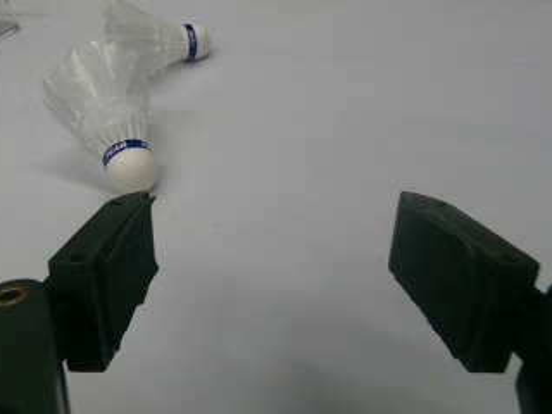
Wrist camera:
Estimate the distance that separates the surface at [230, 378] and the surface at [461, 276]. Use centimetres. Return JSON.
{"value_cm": 8.6}
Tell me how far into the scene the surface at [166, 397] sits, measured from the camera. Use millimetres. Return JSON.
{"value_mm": 124}
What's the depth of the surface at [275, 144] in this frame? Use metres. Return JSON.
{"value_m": 0.216}
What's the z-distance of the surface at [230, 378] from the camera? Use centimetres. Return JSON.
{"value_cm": 12.8}
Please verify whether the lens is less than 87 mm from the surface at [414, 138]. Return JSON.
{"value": false}
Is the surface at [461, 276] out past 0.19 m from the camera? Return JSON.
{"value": false}
